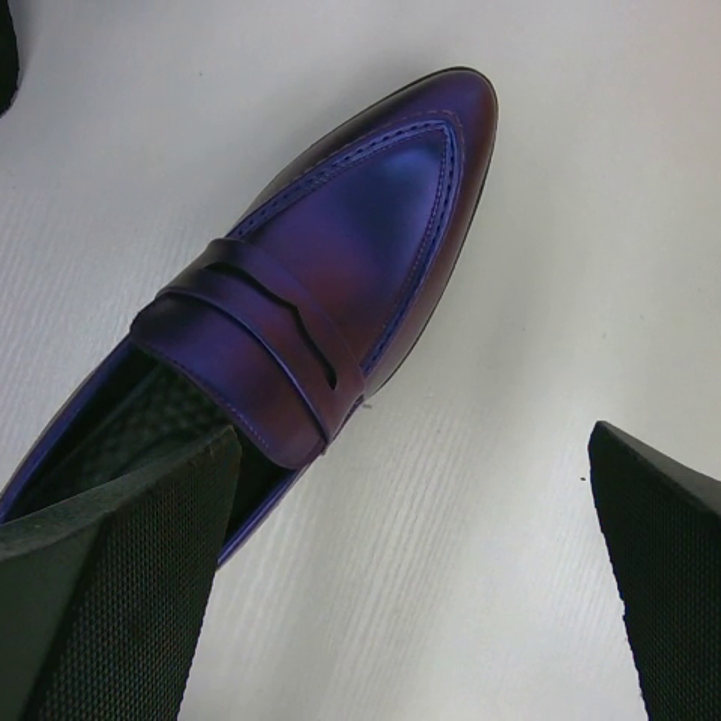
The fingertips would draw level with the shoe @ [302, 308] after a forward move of 7.3 cm.
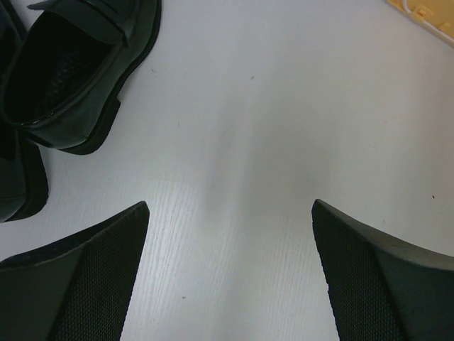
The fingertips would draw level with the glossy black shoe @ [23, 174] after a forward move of 11.1 cm.
